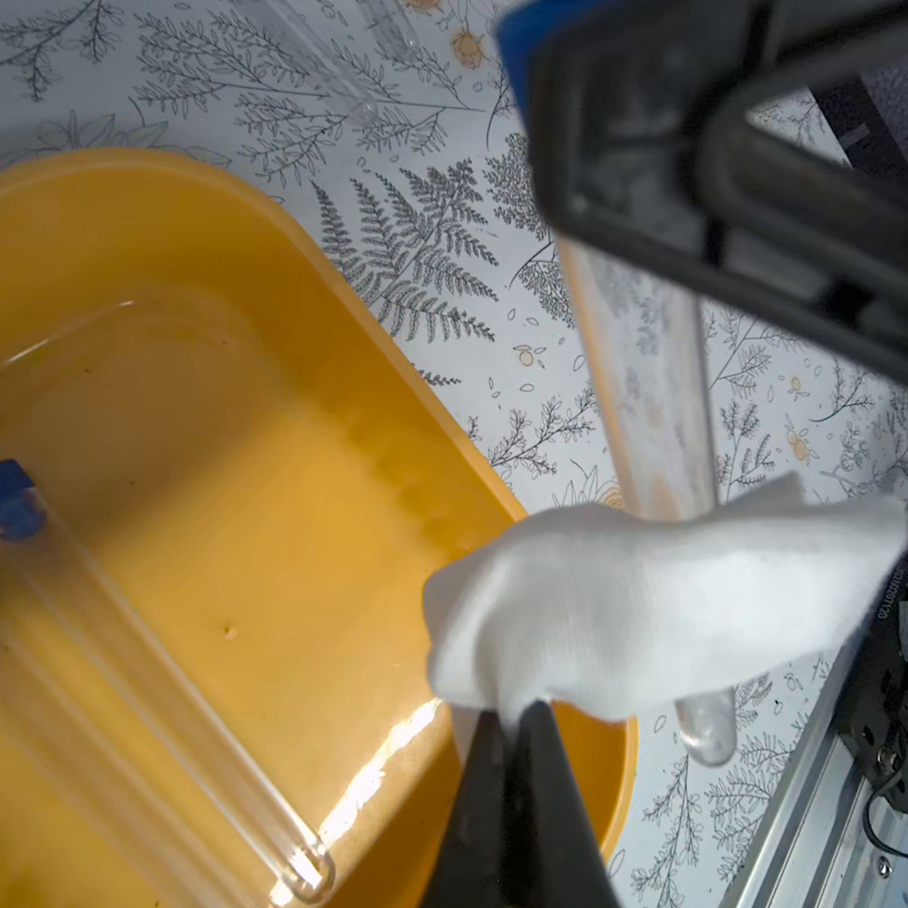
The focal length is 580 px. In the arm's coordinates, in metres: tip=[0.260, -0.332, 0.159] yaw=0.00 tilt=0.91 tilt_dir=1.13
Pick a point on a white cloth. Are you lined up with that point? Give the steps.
White cloth: pixel (646, 600)
Going straight down, the gripper lands at: (324, 664)
Gap right in the picture ≈ 0.013 m
Gap up in the picture ≈ 0.018 m
Picture right, in the arm's axes = (cos(yaw), sin(yaw)) = (cos(0.00), sin(0.00)) = (1.000, 0.000)
Picture up, in the arm's axes = (-sin(yaw), cos(yaw)) = (0.000, 1.000)
Move = gap right · picture right + gap up · picture up = 0.013 · (1.000, 0.000) + 0.018 · (0.000, 1.000) = (0.013, 0.018) m
New position = tip + move = (0.260, -0.332) + (0.013, 0.018) = (0.273, -0.314) m
Distance to move = √(0.013² + 0.018²) = 0.022 m
Lined up (within 0.02 m)? 0.022 ≥ 0.02, so no
